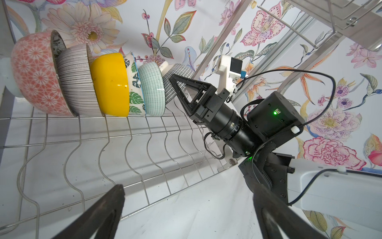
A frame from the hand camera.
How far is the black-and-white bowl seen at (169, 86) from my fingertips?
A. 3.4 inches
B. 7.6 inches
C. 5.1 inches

B. 7.6 inches

